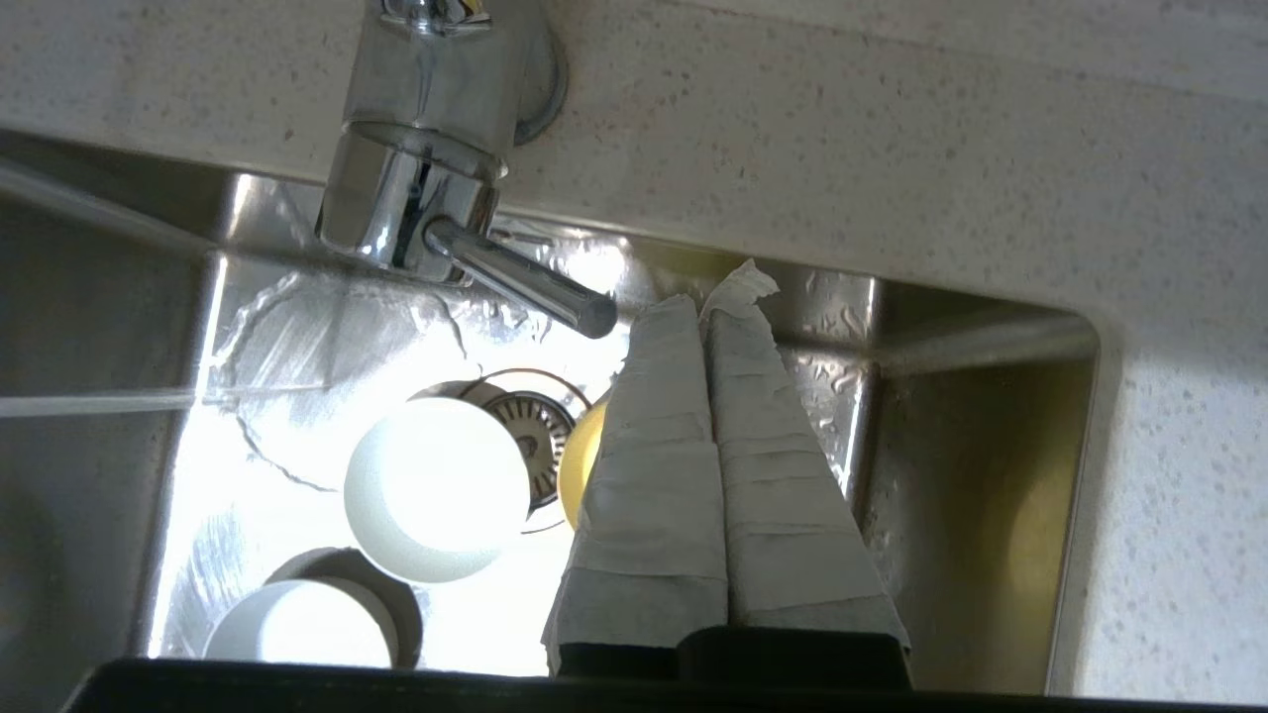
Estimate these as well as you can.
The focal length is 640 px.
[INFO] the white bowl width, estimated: 121 millimetres
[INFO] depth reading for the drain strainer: 448 millimetres
